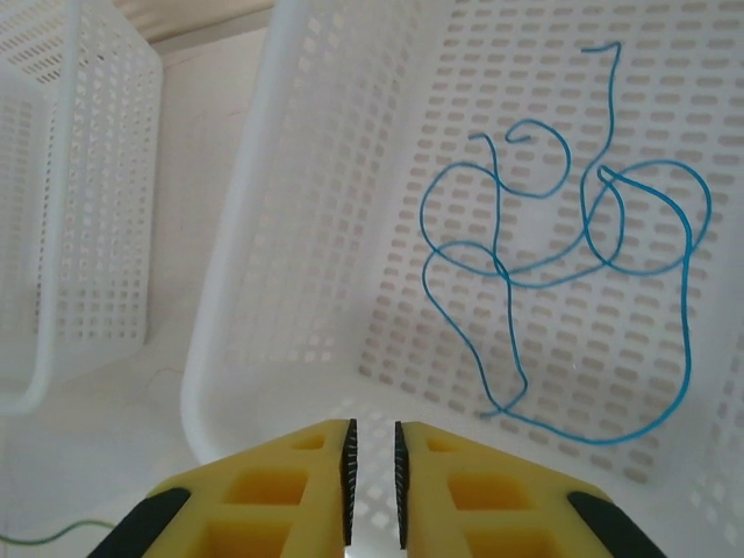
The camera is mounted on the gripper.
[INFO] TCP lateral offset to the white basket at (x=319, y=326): Left by 35 mm
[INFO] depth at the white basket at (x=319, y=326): 284 mm
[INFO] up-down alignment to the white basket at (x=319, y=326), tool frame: Down by 82 mm
